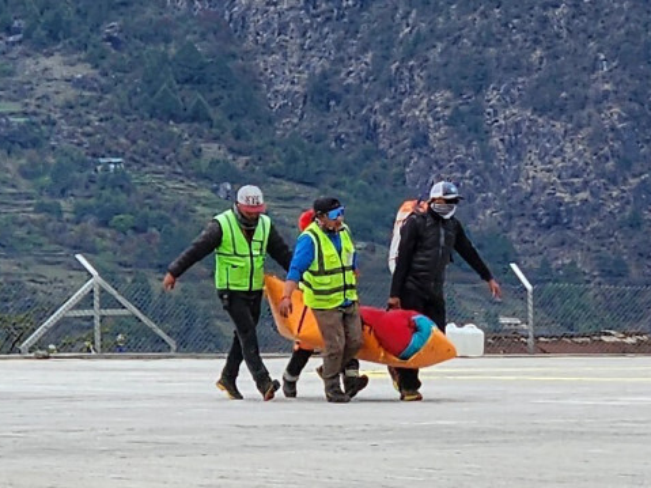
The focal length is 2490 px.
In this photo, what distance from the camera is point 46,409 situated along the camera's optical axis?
17.4m

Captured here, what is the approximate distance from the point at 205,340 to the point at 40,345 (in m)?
2.94

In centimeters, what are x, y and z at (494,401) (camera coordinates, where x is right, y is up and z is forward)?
(123, -115, 1810)

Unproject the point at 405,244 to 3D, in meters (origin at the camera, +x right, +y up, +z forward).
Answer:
(0.62, 0.00, 19.23)

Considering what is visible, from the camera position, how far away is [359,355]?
19.0 m

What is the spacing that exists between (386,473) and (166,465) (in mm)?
1214

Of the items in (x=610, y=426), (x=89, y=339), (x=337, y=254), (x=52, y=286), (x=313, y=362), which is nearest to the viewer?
(x=610, y=426)

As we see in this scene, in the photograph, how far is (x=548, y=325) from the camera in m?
36.4

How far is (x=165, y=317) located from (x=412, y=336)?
1818 cm

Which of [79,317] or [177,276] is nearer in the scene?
[177,276]

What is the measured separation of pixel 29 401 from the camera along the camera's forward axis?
18.7 m

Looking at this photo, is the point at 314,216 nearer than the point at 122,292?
Yes

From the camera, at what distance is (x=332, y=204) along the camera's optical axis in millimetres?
18578

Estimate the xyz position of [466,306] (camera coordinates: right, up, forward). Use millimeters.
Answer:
(2152, -952, 37833)

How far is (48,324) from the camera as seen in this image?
113 ft

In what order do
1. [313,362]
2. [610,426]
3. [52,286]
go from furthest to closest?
[52,286] → [313,362] → [610,426]

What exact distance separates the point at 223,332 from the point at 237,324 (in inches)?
584

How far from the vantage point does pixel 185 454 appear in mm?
12785

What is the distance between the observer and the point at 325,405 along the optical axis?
1797cm

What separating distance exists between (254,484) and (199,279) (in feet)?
88.3

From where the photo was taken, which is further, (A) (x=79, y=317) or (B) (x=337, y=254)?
(A) (x=79, y=317)

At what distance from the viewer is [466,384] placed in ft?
71.3

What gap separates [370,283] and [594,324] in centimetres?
406
